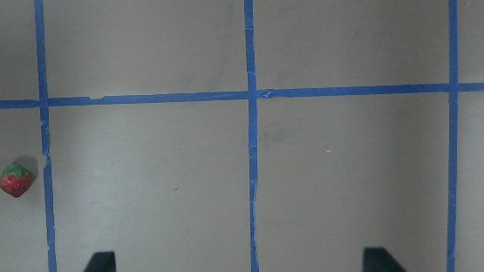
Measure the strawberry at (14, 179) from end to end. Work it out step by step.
True span ≈ 3.1 cm
Edge pixels: (3, 173), (28, 187)
Span in pixels = √((28 − 3)² + (187 − 173)²) = 29 px
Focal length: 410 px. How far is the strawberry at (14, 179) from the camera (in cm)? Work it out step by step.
Depth = focal length × true span / span in pixels = 410 × 3.1 / 29 = 43.8 cm
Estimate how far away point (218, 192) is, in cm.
47.8
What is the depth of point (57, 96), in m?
0.47
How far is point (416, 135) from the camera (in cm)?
47.4
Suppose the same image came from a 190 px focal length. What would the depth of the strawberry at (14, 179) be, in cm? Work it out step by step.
Depth = focal length × true span / span in pixels = 190 × 3.1 / 29 = 20.3 cm
